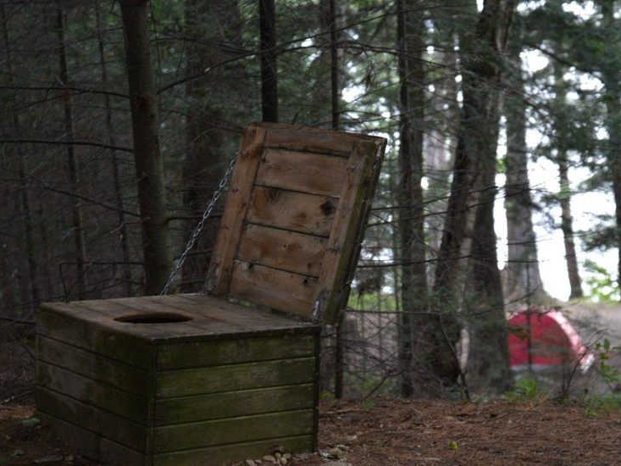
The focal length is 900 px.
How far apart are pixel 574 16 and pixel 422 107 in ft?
24.4

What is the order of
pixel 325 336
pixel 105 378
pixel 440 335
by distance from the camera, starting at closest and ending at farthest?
pixel 105 378
pixel 325 336
pixel 440 335

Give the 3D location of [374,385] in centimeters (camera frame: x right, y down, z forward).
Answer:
(71, 167, 982)

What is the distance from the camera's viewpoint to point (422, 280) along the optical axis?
922cm

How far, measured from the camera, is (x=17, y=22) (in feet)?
31.0

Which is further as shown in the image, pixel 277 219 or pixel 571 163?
pixel 571 163

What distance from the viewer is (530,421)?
6278mm

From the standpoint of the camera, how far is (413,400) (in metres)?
7.41

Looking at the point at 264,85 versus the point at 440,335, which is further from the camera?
the point at 440,335

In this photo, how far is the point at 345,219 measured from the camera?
4.89 metres

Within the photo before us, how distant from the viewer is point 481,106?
35.0 feet

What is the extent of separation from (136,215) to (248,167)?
1.25m

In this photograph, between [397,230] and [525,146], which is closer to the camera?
[397,230]

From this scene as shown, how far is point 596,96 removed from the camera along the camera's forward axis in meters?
15.3

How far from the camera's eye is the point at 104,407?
4.65 m

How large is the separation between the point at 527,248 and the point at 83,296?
12300 mm

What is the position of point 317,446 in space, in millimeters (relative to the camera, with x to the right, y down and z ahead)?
(37, 1158, 4877)

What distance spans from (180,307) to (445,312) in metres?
3.02

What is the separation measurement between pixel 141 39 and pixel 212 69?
101 cm

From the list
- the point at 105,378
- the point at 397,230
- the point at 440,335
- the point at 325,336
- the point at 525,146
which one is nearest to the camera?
the point at 105,378

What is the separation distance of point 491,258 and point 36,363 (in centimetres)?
465

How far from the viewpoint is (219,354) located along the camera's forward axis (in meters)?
4.46

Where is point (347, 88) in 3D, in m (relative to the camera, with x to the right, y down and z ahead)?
(0.40, -1.56, 9.68)
